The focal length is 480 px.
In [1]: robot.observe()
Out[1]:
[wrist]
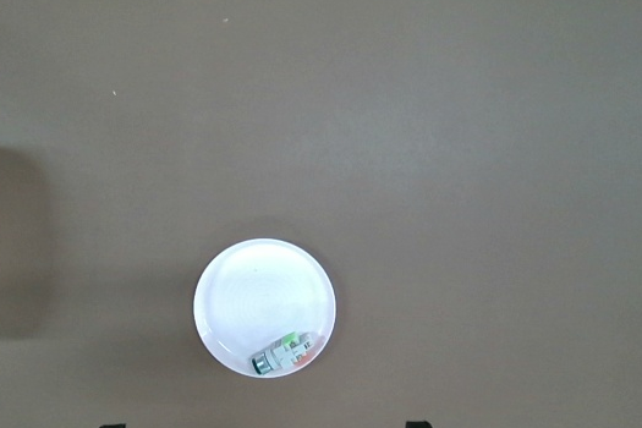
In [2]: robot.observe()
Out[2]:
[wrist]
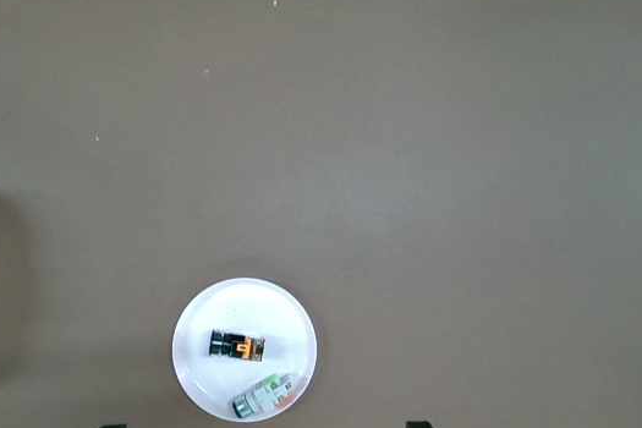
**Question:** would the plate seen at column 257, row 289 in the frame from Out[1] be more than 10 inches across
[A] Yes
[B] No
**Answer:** [B]

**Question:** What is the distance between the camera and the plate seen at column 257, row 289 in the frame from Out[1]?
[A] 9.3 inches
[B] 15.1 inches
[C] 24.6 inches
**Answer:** [C]

